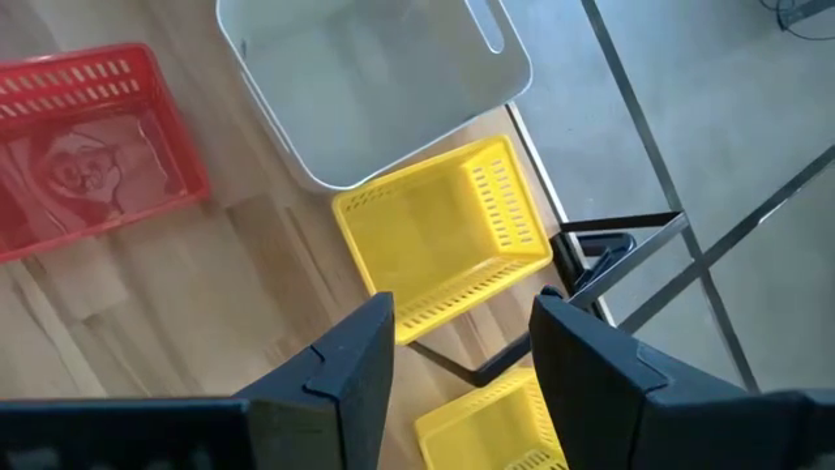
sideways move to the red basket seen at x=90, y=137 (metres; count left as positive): 0.26
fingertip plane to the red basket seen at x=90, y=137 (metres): 0.23
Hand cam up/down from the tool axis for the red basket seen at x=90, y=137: up
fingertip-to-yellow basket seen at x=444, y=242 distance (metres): 0.30
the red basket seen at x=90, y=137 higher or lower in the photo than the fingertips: higher
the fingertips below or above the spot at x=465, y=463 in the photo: above
